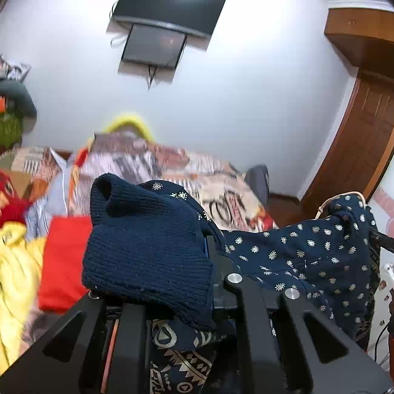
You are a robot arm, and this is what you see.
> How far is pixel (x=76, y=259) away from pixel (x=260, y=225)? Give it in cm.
61.5 cm
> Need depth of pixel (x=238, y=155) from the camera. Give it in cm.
168.8 cm
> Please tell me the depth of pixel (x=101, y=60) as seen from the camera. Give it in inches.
36.5 in
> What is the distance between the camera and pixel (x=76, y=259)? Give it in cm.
30.8 cm
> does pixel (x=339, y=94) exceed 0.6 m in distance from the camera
Yes
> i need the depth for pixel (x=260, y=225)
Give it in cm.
67.8 cm
